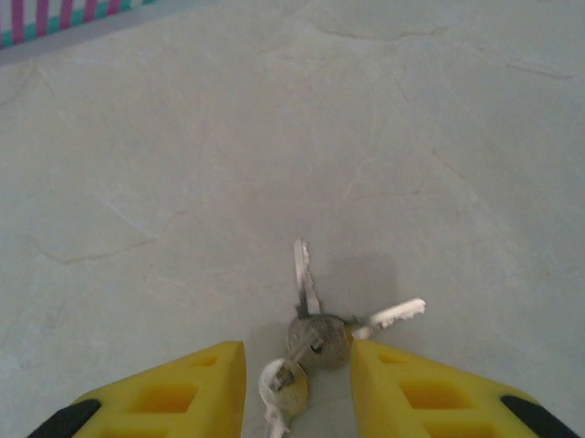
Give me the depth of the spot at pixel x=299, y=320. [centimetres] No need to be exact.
I'd say 12 centimetres.

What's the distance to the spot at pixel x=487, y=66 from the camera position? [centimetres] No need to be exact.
About 12 centimetres from the camera.

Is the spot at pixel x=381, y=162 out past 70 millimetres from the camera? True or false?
True.

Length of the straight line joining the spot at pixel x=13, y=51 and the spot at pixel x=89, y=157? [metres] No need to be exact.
It comes to 0.07 metres.

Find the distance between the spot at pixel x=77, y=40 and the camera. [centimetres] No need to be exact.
15 centimetres from the camera.

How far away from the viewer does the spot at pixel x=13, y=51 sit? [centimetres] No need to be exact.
Roughly 16 centimetres from the viewpoint.

